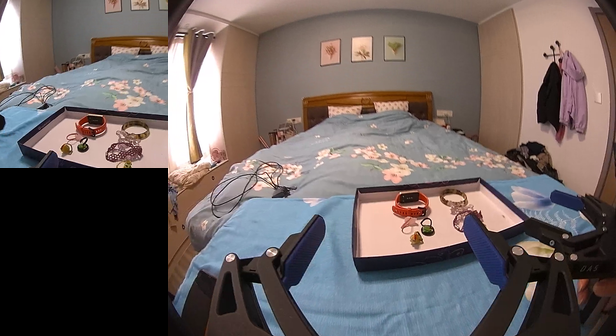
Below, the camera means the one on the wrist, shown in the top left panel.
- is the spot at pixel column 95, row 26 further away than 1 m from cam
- yes
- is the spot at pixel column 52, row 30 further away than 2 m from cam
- yes
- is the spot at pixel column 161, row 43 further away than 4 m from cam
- no
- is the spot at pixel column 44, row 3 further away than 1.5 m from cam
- yes
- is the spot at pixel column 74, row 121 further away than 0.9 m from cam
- no
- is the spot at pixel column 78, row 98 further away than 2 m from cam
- no
